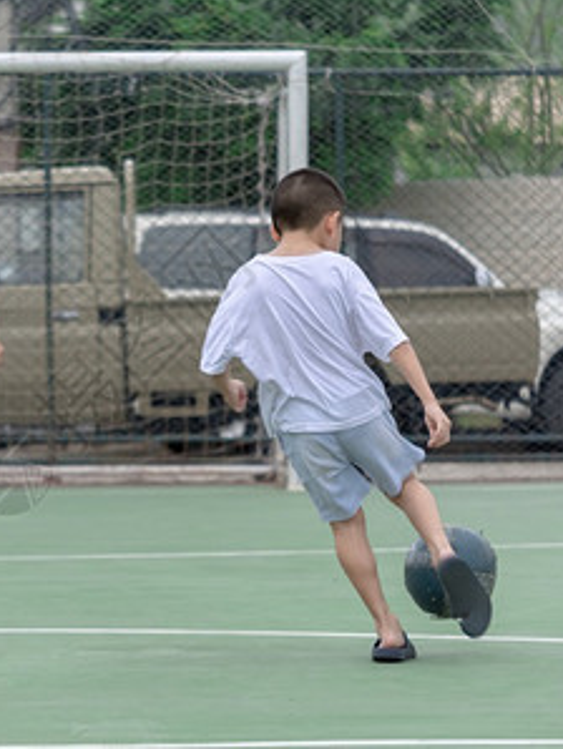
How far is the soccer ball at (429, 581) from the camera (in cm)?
704.7
